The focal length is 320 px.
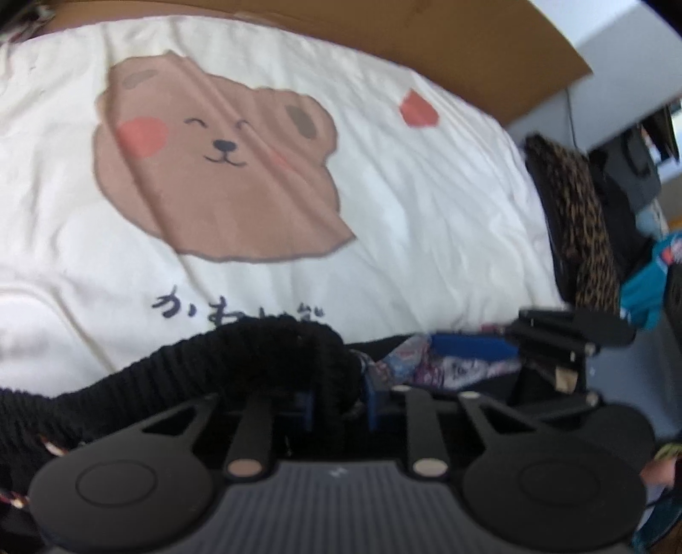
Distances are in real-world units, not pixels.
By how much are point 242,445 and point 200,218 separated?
0.139m

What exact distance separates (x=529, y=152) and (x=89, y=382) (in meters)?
0.589

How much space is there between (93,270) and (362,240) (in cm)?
16.9

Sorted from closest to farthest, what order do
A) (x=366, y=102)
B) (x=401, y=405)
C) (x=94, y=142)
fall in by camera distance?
(x=401, y=405), (x=94, y=142), (x=366, y=102)

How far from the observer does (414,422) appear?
7.5 cm

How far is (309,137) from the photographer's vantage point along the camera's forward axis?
21.9 cm

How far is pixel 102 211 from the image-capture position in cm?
14.1

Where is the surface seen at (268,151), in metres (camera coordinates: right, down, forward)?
(-0.046, -0.094, 0.185)

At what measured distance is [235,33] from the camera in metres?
0.224

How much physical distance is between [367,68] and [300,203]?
0.773 ft

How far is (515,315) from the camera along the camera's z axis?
0.912 ft

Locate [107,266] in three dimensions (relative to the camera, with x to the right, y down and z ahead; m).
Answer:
(-0.126, -0.016, 0.137)

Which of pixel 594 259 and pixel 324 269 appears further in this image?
pixel 594 259

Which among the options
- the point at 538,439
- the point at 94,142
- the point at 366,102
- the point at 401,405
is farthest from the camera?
the point at 366,102

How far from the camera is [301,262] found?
18.7 centimetres

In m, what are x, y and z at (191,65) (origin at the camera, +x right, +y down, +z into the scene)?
(-0.120, -0.185, 0.182)

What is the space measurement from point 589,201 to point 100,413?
551 mm

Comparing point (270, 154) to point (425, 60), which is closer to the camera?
point (270, 154)

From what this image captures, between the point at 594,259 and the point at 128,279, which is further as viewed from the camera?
the point at 594,259

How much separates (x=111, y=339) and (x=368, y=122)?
26.4 centimetres

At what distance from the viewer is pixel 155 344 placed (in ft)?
0.452

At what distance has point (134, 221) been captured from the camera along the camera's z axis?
5.79 inches

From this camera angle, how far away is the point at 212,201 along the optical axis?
0.169m
